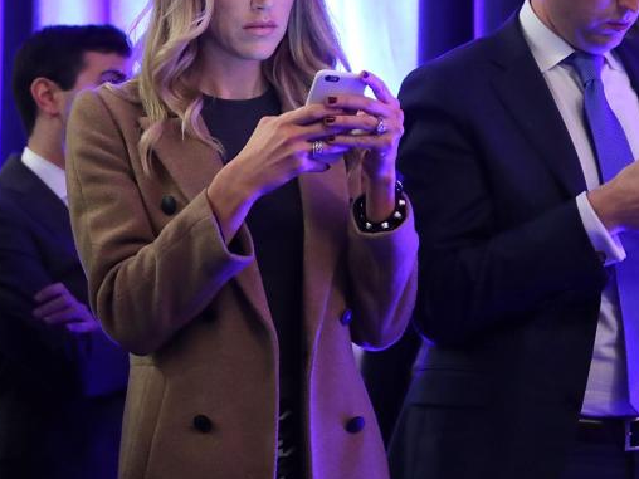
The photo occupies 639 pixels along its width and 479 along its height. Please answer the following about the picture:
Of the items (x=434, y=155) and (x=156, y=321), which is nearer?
(x=156, y=321)

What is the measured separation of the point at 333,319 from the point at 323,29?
571mm

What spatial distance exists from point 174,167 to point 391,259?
320 millimetres

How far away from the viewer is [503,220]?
4477mm

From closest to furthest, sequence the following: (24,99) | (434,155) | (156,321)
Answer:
1. (156,321)
2. (434,155)
3. (24,99)

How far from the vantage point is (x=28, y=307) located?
5.59 m

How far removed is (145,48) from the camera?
416cm

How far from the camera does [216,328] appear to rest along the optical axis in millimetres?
3785

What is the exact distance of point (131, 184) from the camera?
12.9 ft

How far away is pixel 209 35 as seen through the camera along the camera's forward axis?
163 inches

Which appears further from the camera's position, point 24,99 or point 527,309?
point 24,99

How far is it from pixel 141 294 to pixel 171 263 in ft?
0.23

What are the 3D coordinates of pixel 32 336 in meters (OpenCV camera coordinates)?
(-0.54, 0.18, 5.51)

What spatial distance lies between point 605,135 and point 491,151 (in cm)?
22

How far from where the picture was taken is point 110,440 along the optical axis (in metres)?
5.62

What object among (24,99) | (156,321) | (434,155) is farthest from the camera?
(24,99)

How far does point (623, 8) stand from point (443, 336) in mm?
596

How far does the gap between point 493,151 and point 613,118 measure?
10.3 inches

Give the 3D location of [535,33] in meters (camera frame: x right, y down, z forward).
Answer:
(0.35, -0.34, 4.73)

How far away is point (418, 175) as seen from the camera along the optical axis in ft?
14.8

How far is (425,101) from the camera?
4553 mm

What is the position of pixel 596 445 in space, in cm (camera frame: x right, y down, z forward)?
(41, 30, 427)

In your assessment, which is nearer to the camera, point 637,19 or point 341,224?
point 341,224
